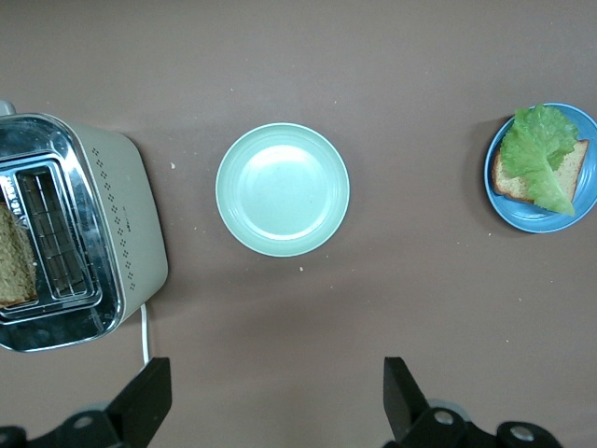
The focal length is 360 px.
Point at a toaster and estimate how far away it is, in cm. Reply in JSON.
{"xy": [77, 196], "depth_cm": 37.1}
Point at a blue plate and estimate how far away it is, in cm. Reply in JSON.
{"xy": [532, 218], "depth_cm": 57.3}
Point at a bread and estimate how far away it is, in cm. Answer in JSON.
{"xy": [17, 270], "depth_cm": 37.8}
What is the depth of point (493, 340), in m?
0.614
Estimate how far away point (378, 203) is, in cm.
57.2
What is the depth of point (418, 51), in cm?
54.2
